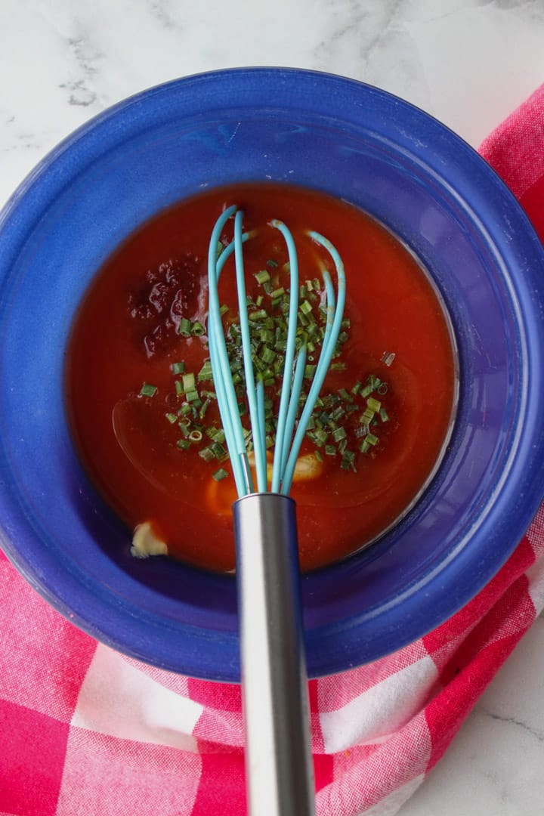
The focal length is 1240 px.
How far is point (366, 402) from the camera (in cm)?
44.4
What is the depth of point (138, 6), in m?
0.467
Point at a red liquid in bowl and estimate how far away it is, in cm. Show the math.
Position in the image: (154, 344)
Opposite edges: (66, 380), (454, 367)
Apparent size = √((454 - 66)² + (380 - 367)²) = 388 px
Physical size ≈ 14.1 cm
Depth = focal length × physical size / apparent size = 1240 × 14.1 / 388 = 45.1 cm
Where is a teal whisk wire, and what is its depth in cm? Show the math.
Position in the image: (291, 363)
Opposite edges: (262, 492), (272, 221)
Apparent size = √((272 - 262)² + (492 - 221)²) = 271 px
Physical size ≈ 9.2 cm
Depth = focal length × physical size / apparent size = 1240 × 9.2 / 271 = 42.1 cm
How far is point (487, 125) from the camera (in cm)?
46.6
